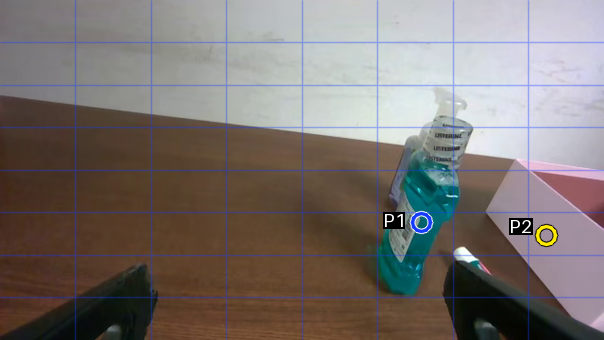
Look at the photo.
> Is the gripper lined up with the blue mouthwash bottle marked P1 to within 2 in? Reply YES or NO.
NO
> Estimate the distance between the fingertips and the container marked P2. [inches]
15.3 in
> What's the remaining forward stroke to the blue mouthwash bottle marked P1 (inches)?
6.0 in
